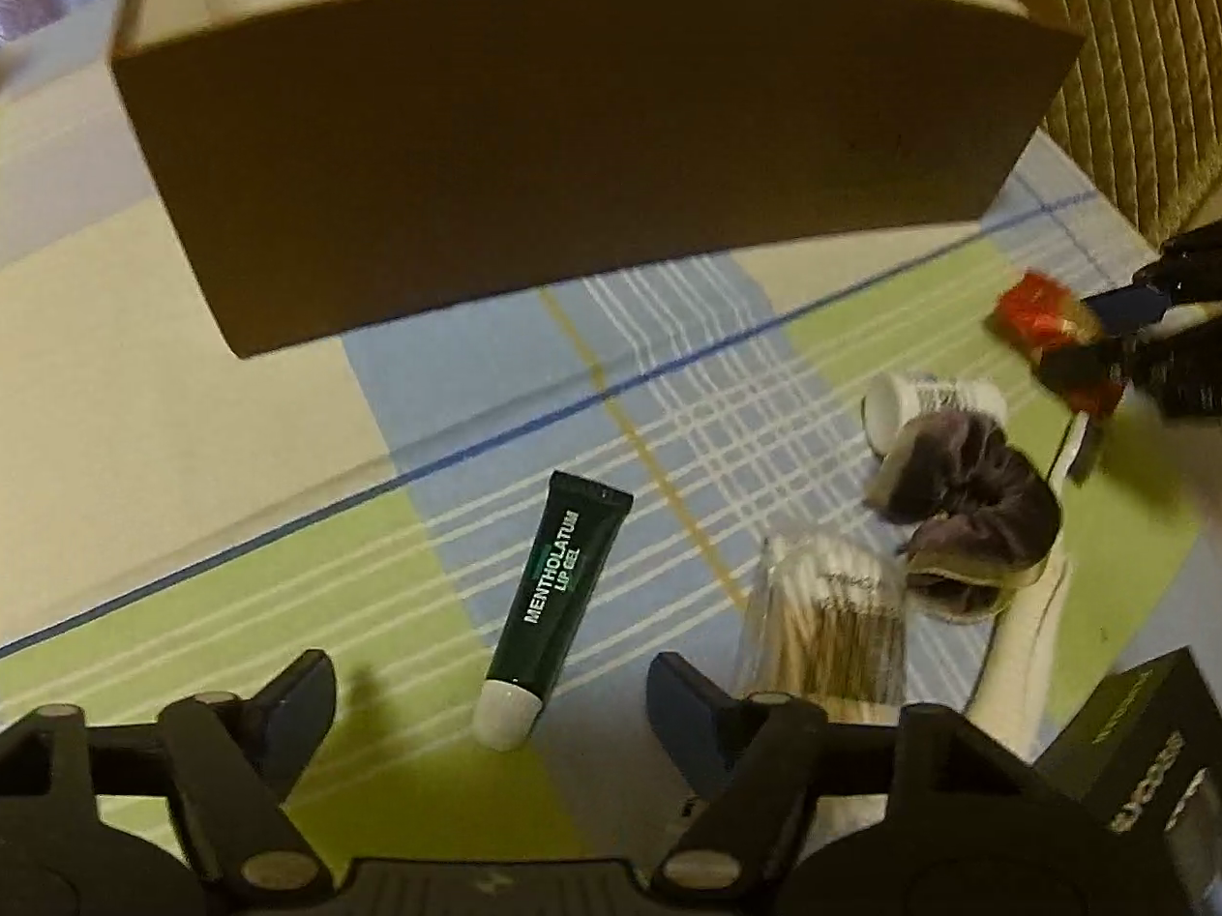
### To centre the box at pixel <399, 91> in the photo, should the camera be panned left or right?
left

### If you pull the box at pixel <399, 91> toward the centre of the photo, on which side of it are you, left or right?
right

